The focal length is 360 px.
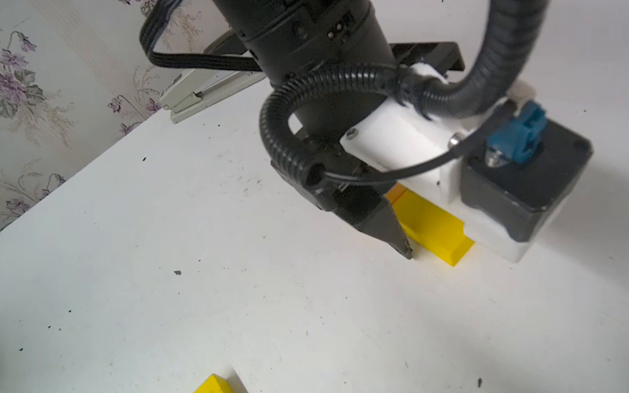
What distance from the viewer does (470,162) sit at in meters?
0.125

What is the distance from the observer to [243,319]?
0.895ft

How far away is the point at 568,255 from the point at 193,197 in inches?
13.44

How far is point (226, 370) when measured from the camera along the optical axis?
0.824 ft

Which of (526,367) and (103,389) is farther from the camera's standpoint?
(103,389)

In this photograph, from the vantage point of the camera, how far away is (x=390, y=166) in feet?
0.509

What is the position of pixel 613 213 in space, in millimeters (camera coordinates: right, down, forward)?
(188, 10, 207)

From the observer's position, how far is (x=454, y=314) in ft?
0.688

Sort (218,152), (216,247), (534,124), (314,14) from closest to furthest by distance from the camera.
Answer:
(534,124) < (314,14) < (216,247) < (218,152)

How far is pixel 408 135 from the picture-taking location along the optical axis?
149 millimetres

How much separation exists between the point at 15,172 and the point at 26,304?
0.254 meters

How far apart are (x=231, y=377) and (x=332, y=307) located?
8.2cm

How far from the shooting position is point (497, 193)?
119 millimetres

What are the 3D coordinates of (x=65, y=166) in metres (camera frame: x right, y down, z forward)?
(-0.373, -0.040, 0.598)

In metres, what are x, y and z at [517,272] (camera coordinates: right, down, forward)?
(0.126, 0.044, 0.209)

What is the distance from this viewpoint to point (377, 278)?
24.7cm

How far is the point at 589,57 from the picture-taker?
29.8 cm

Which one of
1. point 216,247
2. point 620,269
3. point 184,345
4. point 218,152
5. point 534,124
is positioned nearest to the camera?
point 534,124

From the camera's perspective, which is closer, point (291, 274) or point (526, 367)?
point (526, 367)

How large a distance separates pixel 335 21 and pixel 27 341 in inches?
15.41

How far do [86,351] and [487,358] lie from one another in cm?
31.8

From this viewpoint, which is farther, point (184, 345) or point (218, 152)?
point (218, 152)

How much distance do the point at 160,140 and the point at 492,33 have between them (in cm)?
49.7
